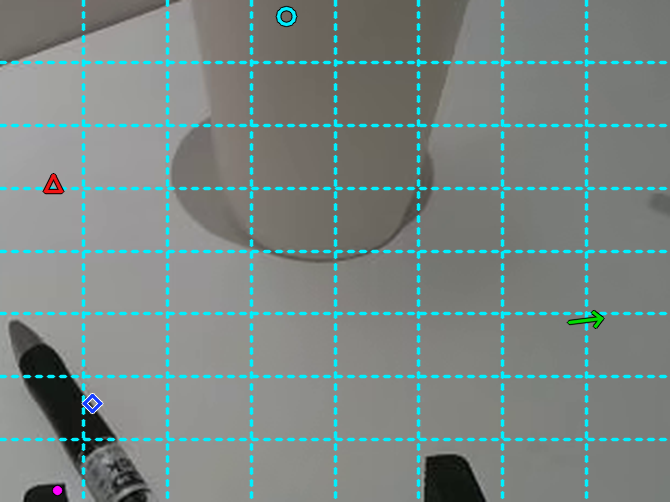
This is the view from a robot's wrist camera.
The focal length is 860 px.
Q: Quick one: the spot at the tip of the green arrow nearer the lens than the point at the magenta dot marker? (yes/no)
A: no
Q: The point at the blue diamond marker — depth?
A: 9.0 in
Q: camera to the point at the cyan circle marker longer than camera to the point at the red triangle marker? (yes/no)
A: no
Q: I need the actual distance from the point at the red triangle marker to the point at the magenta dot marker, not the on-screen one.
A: 6.0 in
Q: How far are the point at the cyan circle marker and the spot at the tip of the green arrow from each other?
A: 5.2 in
